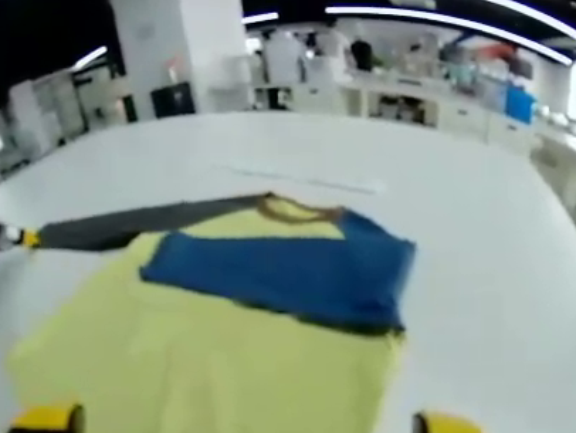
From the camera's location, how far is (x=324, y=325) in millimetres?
252

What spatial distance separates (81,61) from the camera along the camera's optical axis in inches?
163.63

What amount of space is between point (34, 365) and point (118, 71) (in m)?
3.728

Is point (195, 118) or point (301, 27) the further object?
point (301, 27)

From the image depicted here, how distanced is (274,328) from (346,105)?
2.467 meters

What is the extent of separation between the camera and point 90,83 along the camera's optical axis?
434.1 centimetres

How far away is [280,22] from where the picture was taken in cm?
496.7

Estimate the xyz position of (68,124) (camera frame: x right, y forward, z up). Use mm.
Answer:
(-3994, 4377, 1995)

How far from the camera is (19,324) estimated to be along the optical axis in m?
0.250

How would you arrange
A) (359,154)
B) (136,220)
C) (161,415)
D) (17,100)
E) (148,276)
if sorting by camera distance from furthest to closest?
(17,100)
(359,154)
(136,220)
(148,276)
(161,415)

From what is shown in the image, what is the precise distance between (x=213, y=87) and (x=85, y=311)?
113.86 inches

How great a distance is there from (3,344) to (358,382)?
414 mm

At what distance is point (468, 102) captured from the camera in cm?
182.4

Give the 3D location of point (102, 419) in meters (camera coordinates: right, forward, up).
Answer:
(-0.146, 0.164, -0.160)

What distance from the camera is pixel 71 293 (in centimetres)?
29.9

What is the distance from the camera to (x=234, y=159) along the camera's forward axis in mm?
651

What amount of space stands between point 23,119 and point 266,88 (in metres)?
4.531

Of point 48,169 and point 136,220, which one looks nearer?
point 136,220

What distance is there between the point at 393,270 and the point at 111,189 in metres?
0.588

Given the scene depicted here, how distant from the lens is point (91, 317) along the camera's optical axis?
0.261 meters

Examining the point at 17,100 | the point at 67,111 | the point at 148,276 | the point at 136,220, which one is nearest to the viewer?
the point at 148,276

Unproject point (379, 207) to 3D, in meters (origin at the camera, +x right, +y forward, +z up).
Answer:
(0.138, 0.437, 0.016)

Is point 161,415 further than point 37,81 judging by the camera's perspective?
No
